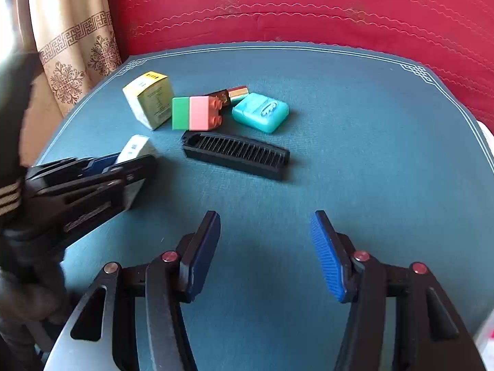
Could you tell me whether the black comb at (260, 158) would fit into a gap 15 mm wide? -> No.
Order the teal floss case at (260, 112) and the black comb at (260, 158) by distance to the camera: which is closest? -> The black comb.
